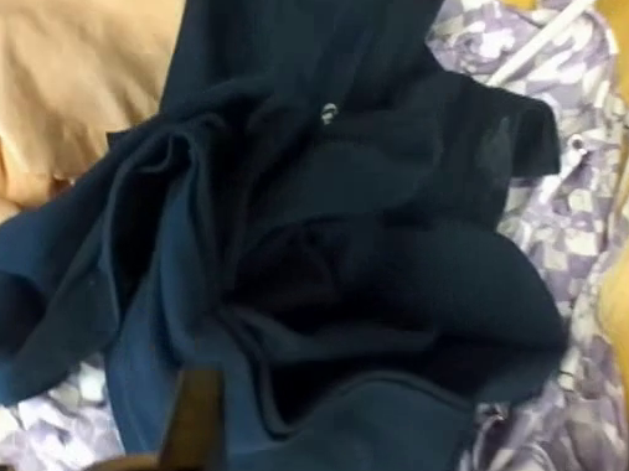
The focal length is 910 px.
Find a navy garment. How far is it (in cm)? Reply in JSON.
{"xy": [272, 249], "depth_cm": 31.5}
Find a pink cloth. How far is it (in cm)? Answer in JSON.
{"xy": [13, 57], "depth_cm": 38.2}
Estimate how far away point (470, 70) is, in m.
0.385
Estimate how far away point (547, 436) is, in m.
0.382
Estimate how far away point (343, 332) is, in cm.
30.3
